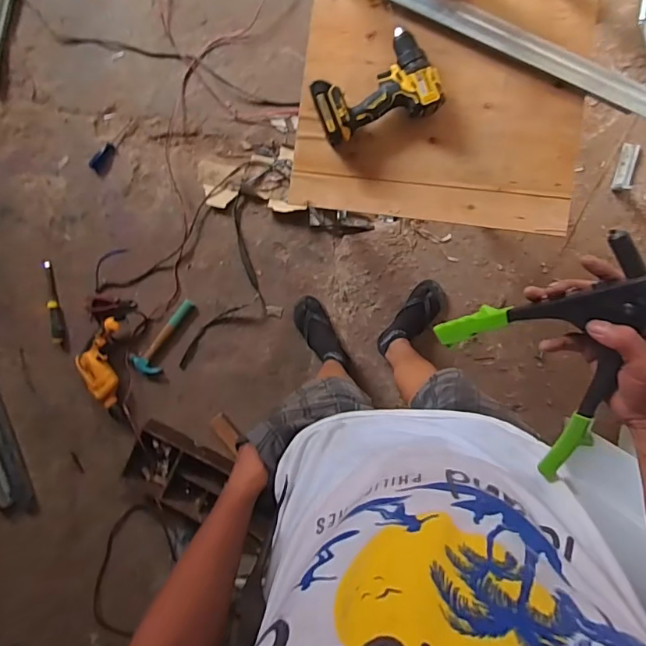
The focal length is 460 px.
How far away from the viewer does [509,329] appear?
134.2 cm

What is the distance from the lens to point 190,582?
0.496m

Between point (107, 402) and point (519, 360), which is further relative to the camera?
point (107, 402)

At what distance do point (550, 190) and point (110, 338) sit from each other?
50.72 inches

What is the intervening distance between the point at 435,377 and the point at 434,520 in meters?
0.555

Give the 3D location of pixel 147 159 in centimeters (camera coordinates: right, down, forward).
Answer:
(-53.2, -49.9, 133.5)

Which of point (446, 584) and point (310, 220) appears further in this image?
point (310, 220)

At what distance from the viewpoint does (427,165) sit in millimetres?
843

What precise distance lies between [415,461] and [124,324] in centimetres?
122.9

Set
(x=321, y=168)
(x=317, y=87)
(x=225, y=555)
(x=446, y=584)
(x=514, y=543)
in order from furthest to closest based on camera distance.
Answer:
1. (x=321, y=168)
2. (x=317, y=87)
3. (x=225, y=555)
4. (x=514, y=543)
5. (x=446, y=584)

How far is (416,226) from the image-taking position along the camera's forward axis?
1294 mm

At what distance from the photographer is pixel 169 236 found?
54.22 inches

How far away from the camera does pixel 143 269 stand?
1.423 metres

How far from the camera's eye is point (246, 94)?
1.273m

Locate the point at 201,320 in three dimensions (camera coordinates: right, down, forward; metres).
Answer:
(-0.374, -0.018, 1.428)

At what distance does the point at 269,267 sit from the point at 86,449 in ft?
2.965

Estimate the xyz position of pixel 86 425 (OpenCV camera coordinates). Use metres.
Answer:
(-0.803, 0.334, 1.614)

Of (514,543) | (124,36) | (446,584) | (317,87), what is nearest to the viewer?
(446,584)

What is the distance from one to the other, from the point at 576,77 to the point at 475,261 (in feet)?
1.939

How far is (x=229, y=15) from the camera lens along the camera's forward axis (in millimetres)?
1240

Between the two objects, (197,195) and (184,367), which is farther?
(184,367)

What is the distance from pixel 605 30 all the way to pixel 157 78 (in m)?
1.277

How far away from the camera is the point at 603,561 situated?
0.438 m
